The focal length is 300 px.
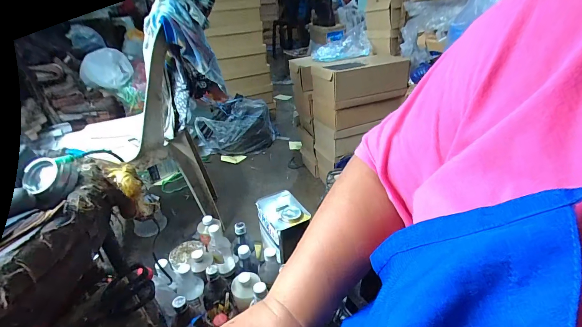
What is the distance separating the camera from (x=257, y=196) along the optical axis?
1.326 m

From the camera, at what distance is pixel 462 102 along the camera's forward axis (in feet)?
0.646

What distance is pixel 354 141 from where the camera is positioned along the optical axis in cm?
111.1

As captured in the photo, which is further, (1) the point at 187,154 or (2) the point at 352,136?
(2) the point at 352,136

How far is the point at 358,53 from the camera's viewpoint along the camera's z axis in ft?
4.048

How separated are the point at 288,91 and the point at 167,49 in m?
1.890

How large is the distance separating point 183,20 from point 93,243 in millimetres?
565

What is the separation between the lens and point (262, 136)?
1.622 metres

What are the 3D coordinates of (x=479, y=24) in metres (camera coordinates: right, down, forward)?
(0.127, -0.093, 0.201)

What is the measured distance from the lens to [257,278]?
767mm

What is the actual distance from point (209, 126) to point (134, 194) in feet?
3.698

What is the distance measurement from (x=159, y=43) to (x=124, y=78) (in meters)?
0.892

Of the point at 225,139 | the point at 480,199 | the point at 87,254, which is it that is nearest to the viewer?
the point at 480,199

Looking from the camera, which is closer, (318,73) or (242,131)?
(318,73)

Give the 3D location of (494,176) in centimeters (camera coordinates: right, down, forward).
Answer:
(11.0, 0.7, 16.3)

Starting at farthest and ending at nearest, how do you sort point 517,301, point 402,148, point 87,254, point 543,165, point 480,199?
point 87,254, point 402,148, point 480,199, point 543,165, point 517,301

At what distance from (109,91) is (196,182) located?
916 mm

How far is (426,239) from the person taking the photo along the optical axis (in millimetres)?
174

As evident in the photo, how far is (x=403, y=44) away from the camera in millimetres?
1156

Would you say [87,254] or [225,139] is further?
[225,139]

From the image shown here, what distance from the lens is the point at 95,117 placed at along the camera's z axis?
5.026 ft

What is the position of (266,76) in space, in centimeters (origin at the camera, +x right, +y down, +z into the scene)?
(-14.7, -52.1, 180.7)

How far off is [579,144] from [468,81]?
0.236 feet
